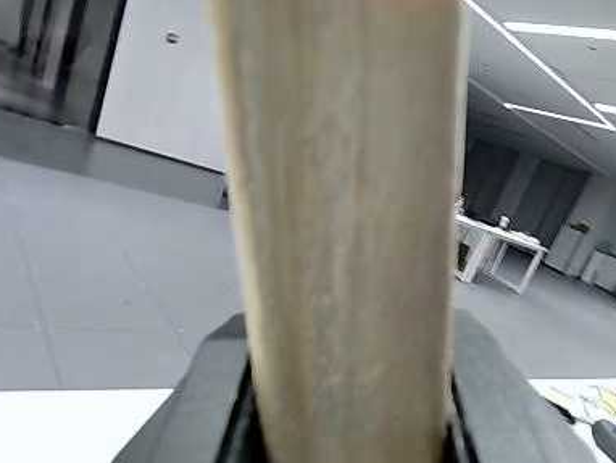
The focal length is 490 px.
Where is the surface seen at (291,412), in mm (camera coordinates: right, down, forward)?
(-2, 22, 59)

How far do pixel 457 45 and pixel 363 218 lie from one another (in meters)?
0.022

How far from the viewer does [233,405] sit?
0.200ft

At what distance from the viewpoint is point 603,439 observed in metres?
0.672

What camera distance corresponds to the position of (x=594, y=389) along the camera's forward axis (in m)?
0.867

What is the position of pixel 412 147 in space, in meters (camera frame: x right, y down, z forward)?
(0.012, -0.010, 0.057)

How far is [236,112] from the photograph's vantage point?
5.8cm

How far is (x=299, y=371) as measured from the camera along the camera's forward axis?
5.8 cm

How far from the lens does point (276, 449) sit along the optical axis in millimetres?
61

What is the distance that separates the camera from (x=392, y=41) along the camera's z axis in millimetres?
56

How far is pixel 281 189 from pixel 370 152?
11mm

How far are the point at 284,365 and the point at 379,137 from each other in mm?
29

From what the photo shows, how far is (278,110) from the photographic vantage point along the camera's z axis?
58mm

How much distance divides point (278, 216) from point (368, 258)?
11 mm

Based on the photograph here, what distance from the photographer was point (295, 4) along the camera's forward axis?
56mm

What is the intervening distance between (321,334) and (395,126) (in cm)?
2.6

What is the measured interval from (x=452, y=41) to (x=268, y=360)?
0.139 feet

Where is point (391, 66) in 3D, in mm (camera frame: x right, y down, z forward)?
(9, -18, 56)
